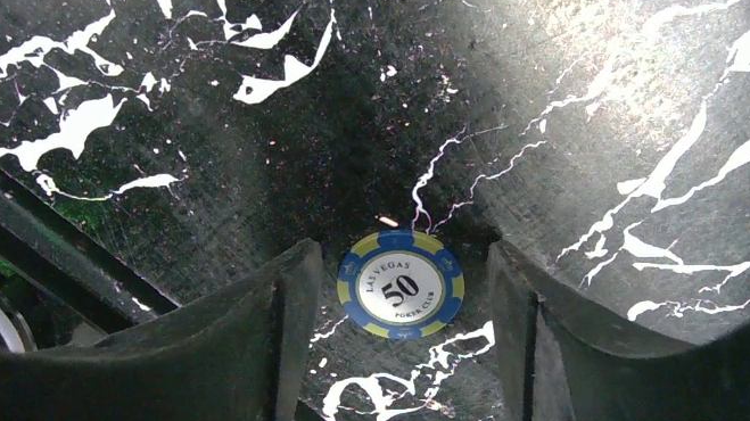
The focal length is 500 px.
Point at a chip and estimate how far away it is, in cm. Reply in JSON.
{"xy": [401, 275], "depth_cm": 15.3}
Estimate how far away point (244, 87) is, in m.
0.132
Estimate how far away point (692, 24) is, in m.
0.123
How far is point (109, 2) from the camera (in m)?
0.124
